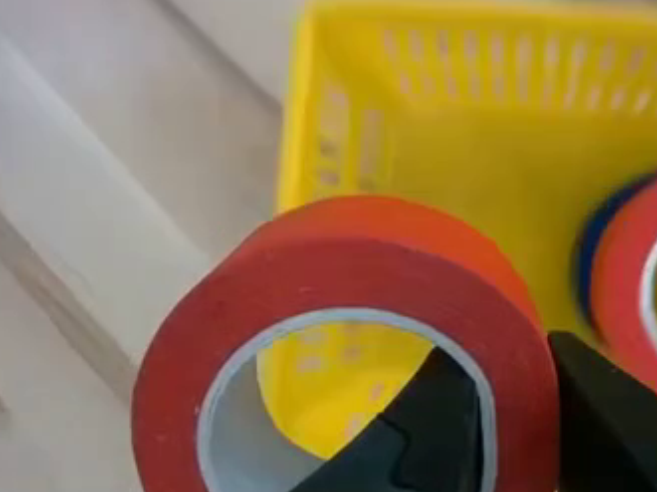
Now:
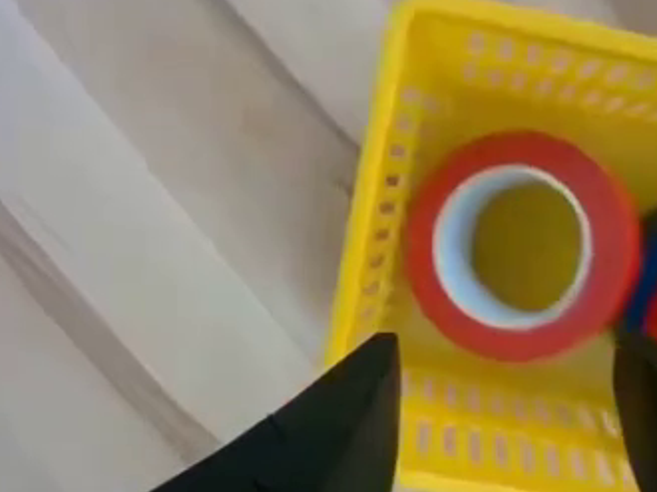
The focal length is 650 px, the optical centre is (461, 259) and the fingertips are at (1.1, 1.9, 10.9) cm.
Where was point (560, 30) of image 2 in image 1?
[471, 6]
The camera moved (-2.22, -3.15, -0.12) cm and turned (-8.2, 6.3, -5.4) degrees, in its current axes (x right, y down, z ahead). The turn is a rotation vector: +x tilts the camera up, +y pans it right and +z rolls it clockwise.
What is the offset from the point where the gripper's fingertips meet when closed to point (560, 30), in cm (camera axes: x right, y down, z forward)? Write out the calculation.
In image 1: (471, 6)
Lens distortion: small
With the camera's turn undone = (471, 6) rotated by (8.2, -6.3, 5.4) degrees = (428, -110)
Disparity in y = -110 - 30 = -140 px
Pixels from centre = -110 - 259 = -369 px
Depth = (focal length · move down - pixels from centre · move ahead) / disparity = (650 · (-3.15) - (-369) · (-0.12)) / (-140) = (-2047.5 - 44.28) / (-140) = -2091.78 / (-140) = 14.9 cm
Right of the camera = (x - centre x) · depth / focal length = (560 - 461) · 14.9 / 650 = 2.3 cm
Down from the camera = (y - centre y) · depth / focal length = (30 - 259) · 14.9 / 650 = -5.2 cm
Offset = (right, down, depth) - fingertips = (2.3, -5.2, 14.9) - (1.1, 1.9, 10.9) = (1.2, -7.1, 4.0) cm
Between the fingers? no
